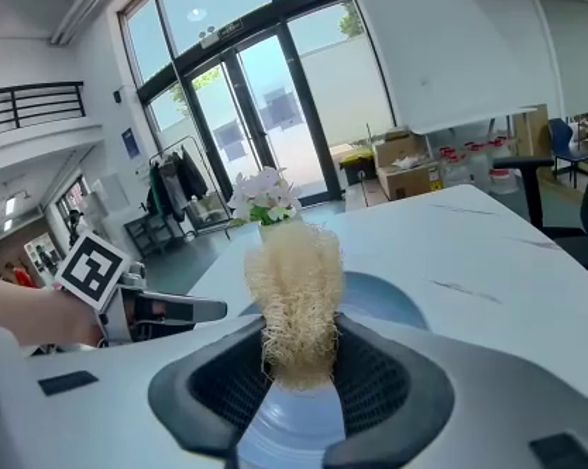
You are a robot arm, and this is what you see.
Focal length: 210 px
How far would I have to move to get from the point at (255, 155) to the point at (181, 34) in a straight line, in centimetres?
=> 224.3 cm
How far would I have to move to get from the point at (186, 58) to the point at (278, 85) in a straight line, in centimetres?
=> 148.3 cm
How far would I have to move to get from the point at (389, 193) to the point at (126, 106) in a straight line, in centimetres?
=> 397.9 cm
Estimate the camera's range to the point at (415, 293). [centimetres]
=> 26.7 cm
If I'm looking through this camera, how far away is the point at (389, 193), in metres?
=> 1.688 m
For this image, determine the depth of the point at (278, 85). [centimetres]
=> 229.6 cm
